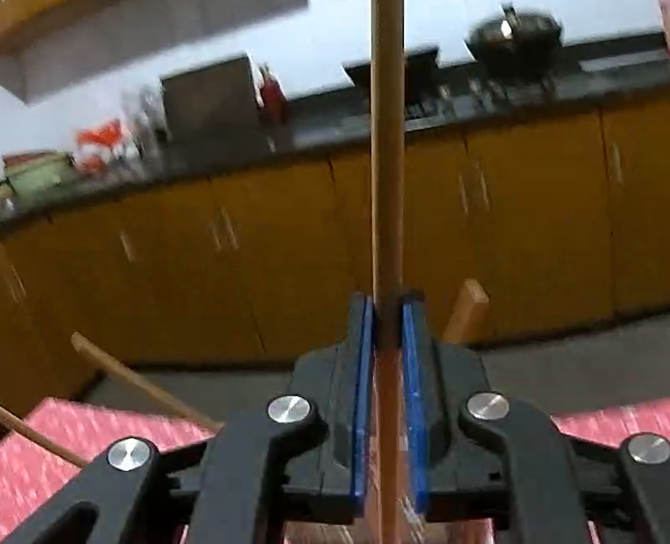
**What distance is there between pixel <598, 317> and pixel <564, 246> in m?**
Close to 0.3 m.

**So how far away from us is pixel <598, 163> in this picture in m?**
Maybe 1.2 m.

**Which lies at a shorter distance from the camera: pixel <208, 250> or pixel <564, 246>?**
Pixel <564, 246> is nearer the lens.

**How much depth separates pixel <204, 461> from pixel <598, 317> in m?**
Roughly 1.4 m.

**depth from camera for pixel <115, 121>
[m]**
2.1 m, roughly.

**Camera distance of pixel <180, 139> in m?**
Approximately 2.0 m.

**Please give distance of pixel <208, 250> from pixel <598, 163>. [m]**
Best guess: 1.2 m.

